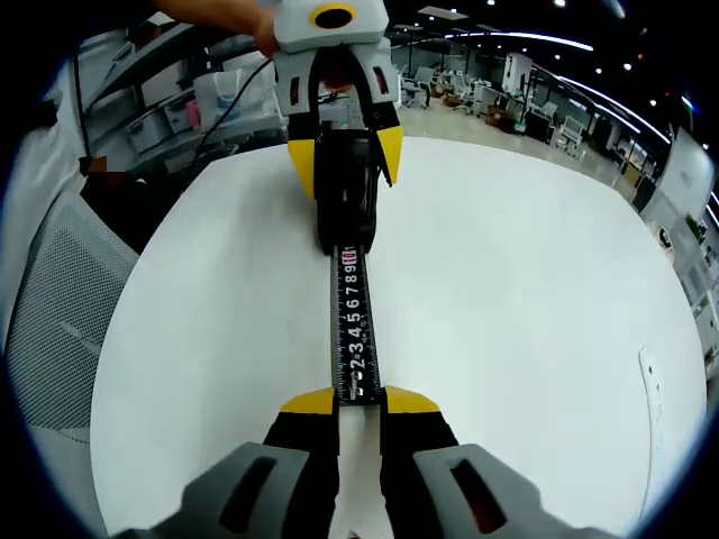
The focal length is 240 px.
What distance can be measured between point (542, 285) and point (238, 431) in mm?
263

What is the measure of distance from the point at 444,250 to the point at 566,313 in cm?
13.4

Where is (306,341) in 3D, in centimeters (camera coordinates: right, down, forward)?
(-3.8, 4.2, 14.8)

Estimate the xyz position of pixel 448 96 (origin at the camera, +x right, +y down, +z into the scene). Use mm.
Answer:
(1684, -3612, 3502)

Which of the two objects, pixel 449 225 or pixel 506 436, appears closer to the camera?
pixel 506 436

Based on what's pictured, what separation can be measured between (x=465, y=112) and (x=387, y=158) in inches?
195.33

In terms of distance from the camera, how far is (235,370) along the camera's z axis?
0.435 feet

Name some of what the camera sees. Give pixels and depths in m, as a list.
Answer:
- case (343, 189): 0.154 m
- blade (352, 323): 0.139 m

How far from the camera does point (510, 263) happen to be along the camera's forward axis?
0.624ft

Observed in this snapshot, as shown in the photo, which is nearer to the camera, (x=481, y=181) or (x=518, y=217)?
(x=518, y=217)

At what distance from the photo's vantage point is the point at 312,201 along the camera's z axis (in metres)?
0.242

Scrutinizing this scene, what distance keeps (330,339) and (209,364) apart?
0.297ft

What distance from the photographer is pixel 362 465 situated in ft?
0.328

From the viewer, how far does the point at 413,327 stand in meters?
0.154

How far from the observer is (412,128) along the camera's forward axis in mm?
2577

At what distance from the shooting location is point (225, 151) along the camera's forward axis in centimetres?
112.9

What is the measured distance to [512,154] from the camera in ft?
1.242

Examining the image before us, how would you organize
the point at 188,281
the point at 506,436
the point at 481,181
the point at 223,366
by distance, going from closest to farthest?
the point at 506,436, the point at 223,366, the point at 188,281, the point at 481,181
